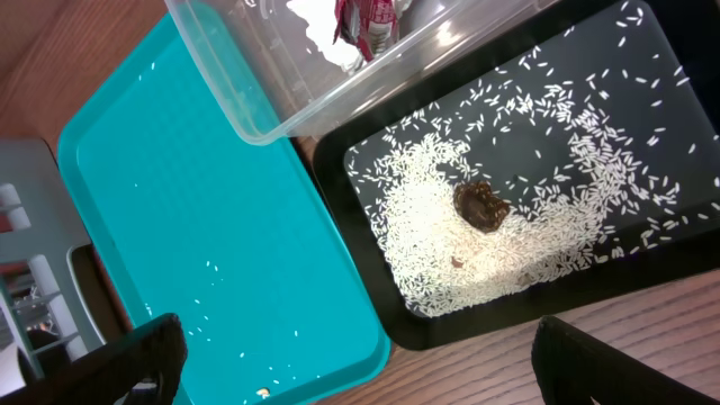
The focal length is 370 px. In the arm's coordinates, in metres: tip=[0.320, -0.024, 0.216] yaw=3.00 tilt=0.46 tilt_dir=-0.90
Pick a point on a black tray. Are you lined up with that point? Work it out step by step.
Black tray: pixel (689, 20)
Spot straight below the gripper: (449, 214)
Error right in the image ≈ 0.145 m
Error up in the image ≈ 0.134 m
Image right, in the arm's axes = (cos(yaw), sin(yaw)) = (cos(3.00), sin(3.00)) = (-0.990, 0.141)
Image up, in the arm's axes = (-sin(yaw), cos(yaw)) = (-0.141, -0.990)
Move = error right × image right + error up × image up = 0.145 × (-0.990, 0.141) + 0.134 × (-0.141, -0.990) = (-0.162, -0.112) m
Target = tip + move = (0.320, -0.024) + (-0.162, -0.112) = (0.158, -0.136) m
Length of the move = √((-0.162)² + (-0.112)²) = 0.197 m
Lined up (within 0.02 m)? 0.197 ≥ 0.02, so no
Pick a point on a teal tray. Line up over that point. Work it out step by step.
Teal tray: pixel (198, 201)
Spot straight below the gripper: (449, 214)
Error right in the image ≈ -0.267 m
Error up in the image ≈ -0.003 m
Image right, in the arm's axes = (cos(yaw), sin(yaw)) = (cos(3.00), sin(3.00)) = (-0.990, 0.141)
Image up, in the arm's axes = (-sin(yaw), cos(yaw)) = (-0.141, -0.990)
Move = error right × image right + error up × image up = -0.267 × (-0.990, 0.141) + (-0.003) × (-0.141, -0.990) = (0.265, -0.035) m
Target = tip + move = (0.320, -0.024) + (0.265, -0.035) = (0.585, -0.059) m
Length of the move = √(0.265² + (-0.035)²) = 0.267 m
Lined up before the move (within 0.02 m)? 0.267 ≥ 0.02, so no
